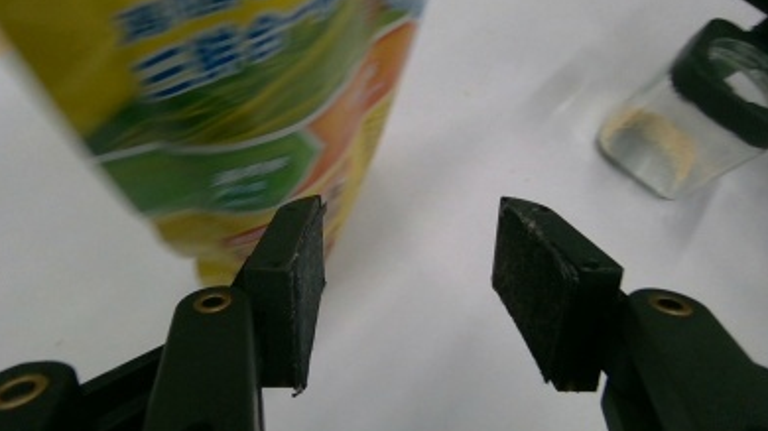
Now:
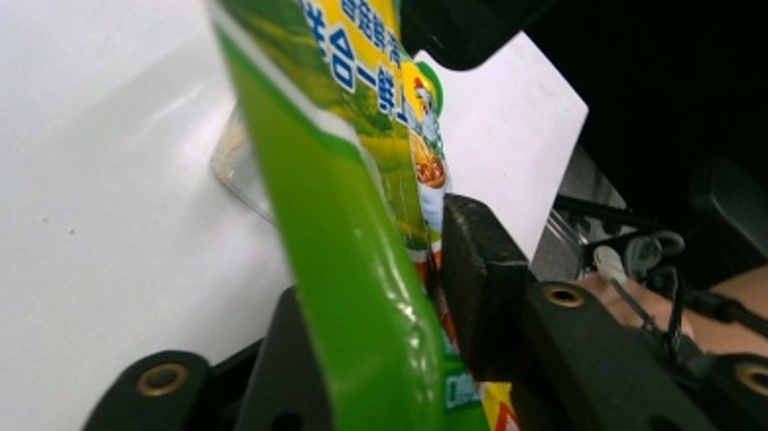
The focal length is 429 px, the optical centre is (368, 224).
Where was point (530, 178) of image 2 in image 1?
out of view
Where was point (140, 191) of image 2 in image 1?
[558, 159]
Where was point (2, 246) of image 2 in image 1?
[495, 185]
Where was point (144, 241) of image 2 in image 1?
[567, 191]
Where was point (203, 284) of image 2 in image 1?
[609, 225]
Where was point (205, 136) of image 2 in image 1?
[587, 127]
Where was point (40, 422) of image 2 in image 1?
hidden
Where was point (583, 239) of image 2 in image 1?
out of view
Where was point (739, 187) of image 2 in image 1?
out of view
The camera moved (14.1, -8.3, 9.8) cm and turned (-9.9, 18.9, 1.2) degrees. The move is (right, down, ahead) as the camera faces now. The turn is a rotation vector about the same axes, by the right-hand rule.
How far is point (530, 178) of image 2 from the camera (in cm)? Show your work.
Match in image 1: out of view, so can't triangulate
Estimated depth ≈ 36.5 cm
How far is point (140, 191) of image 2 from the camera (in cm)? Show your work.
Match in image 1: (558, 159)
Lens distortion: small
Corrected for the turn = (558, 159) rotated by (9.9, -18.9, -1.2) degrees = (407, 86)
Parallax in x = 407 - 140 = 267 px
Pixels from centre = 407 - 368 = 39 px
Depth = (focal length * move right - pixels from centre * move ahead) / parallax = (429 * 14.1 - 39 * 9.8) / 267 = (6048.9 - 382.2) / 267 = 5666.7 / 267 = 21.2 cm
